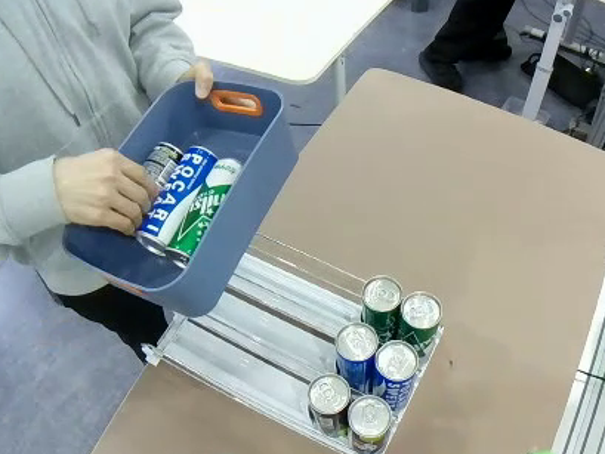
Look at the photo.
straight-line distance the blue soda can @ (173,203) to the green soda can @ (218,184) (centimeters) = 5.9
